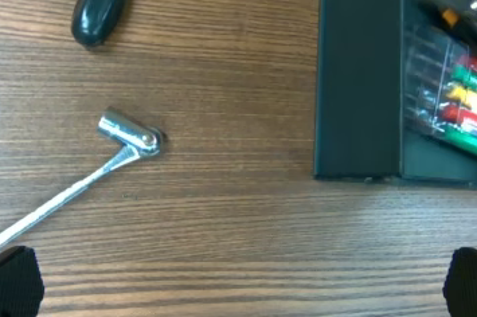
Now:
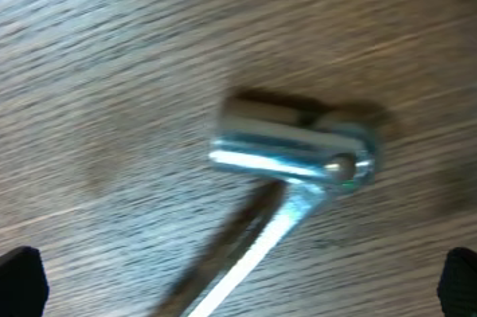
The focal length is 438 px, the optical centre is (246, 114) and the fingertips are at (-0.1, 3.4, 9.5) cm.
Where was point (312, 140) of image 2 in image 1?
[139, 128]
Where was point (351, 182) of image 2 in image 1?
[150, 147]
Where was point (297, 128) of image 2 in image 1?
[134, 124]
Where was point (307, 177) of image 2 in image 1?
[133, 143]
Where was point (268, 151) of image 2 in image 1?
[120, 128]
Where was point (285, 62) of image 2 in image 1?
[136, 106]
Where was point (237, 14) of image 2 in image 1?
[124, 82]
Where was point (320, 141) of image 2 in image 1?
[142, 130]
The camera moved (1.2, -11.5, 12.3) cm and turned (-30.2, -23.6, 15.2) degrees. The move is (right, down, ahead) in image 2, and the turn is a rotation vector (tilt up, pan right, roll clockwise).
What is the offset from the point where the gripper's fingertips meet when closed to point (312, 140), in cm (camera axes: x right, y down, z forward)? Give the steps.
Match in image 1: (139, 128)
Lens distortion: small
With the camera's turn undone = (139, 128) rotated by (30.2, 23.6, -15.2) degrees = (297, -115)
Disparity in y = -115 - 140 = -255 px
Pixels from centre = -115 - 114 = -229 px
Depth = (focal length * move down - pixels from centre * move ahead) / disparity = (438 * (-11.5) - (-229) * 12.3) / (-255) = (-5037 - (-2816.7)) / (-255) = -2220.3 / (-255) = 8.7 cm
Right of the camera = (x - centre x) * depth / focal length = (312 - 246) * 8.7 / 438 = 1.3 cm
Down from the camera = (y - centre y) * depth / focal length = (140 - 114) * 8.7 / 438 = 0.5 cm
From the fingertips = (right, down, depth) - fingertips = (1.3, 0.5, 8.7) - (-0.1, 3.4, 9.5) = (1.4, -2.9, -0.8) cm
Between the fingers? no
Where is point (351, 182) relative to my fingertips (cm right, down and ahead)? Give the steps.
Match in image 1: (150, 147)
Lens distortion: small
With the camera's turn undone = (150, 147) rotated by (30.2, 23.6, -15.2) degrees = (314, -97)
Disparity in y = -97 - 182 = -279 px
Pixels from centre = -97 - 114 = -211 px
Depth = (focal length * move down - pixels from centre * move ahead) / disparity = (438 * (-11.5) - (-211) * 12.3) / (-279) = (-5037 - (-2595.3)) / (-279) = -2441.7 / (-279) = 8.8 cm
Right of the camera = (x - centre x) * depth / focal length = (351 - 246) * 8.8 / 438 = 2.1 cm
Down from the camera = (y - centre y) * depth / focal length = (182 - 114) * 8.8 / 438 = 1.4 cm
From the fingertips = (right, down, depth) - fingertips = (2.1, 1.4, 8.8) - (-0.1, 3.4, 9.5) = (2.2, -2.0, -0.7) cm
Between the fingers? no
